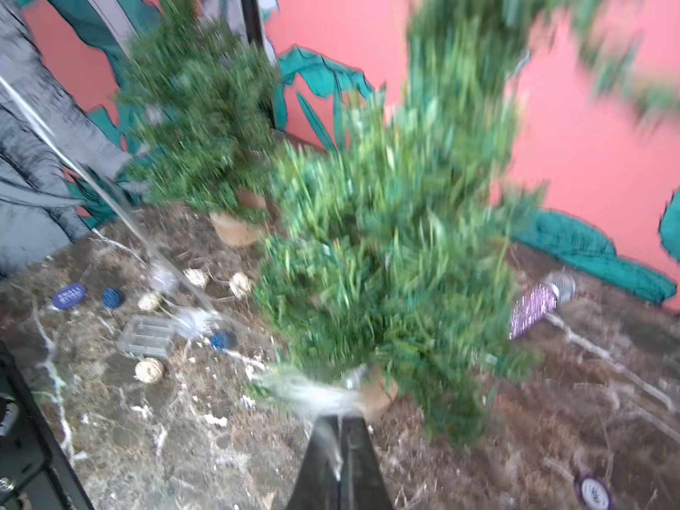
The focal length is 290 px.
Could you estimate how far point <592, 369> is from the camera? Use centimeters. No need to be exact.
roughly 43 centimeters
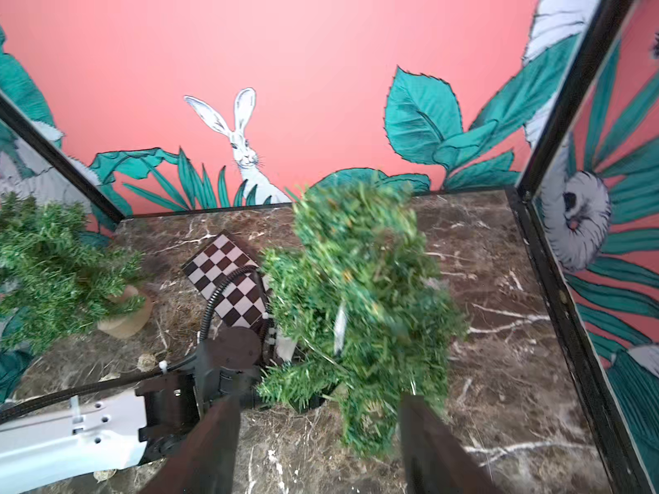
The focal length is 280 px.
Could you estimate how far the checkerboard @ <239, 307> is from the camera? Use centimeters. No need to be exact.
roughly 57 centimeters
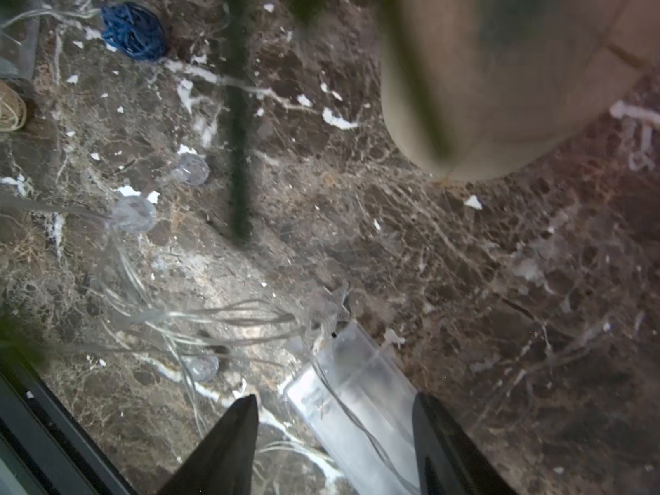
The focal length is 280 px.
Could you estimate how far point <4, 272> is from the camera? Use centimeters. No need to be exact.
roughly 20 centimeters
